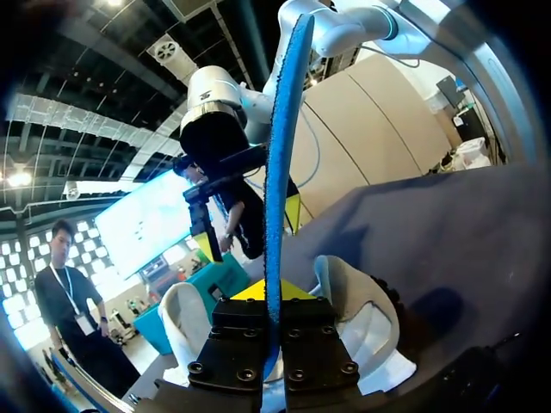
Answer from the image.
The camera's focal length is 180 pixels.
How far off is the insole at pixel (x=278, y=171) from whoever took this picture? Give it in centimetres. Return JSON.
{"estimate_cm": 6.5}

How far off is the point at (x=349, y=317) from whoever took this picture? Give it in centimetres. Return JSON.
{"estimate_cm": 7.9}

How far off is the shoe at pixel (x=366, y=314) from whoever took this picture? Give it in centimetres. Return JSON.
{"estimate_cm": 8.1}

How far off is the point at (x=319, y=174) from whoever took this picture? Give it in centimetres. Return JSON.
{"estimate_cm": 208.8}

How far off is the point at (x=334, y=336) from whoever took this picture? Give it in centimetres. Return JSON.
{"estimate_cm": 6.2}

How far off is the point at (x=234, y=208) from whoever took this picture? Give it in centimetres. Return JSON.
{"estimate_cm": 22.9}

